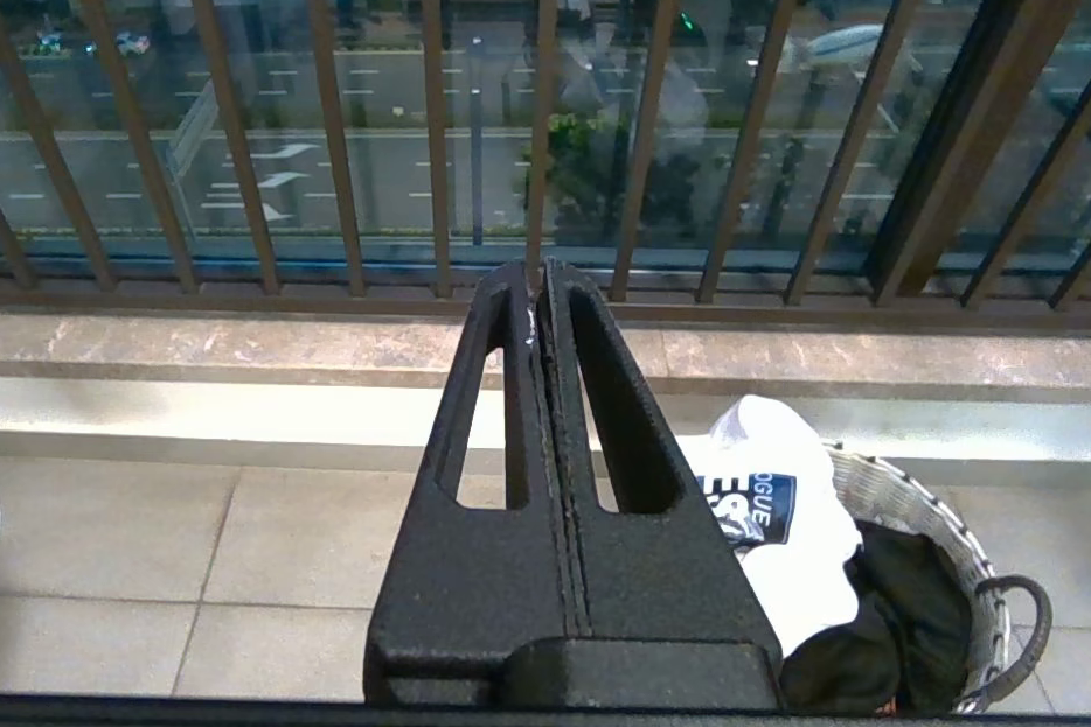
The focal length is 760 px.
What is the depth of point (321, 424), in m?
1.227
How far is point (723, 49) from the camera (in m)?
0.866
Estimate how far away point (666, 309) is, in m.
1.111
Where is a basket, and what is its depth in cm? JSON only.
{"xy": [882, 497], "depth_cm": 91.4}
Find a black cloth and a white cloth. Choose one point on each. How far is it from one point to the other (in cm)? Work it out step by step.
Black cloth: at (888, 658), depth ≈ 76.9 cm
White cloth: at (763, 468), depth ≈ 81.1 cm
Difference in the image plane ≈ 21.9 cm
Depth difference = 81.1 - 76.9 = 4.2 cm
Distance = √(difference in the image plane² + depth difference²) = √(21.9² + 4.2²) = 22.3 cm
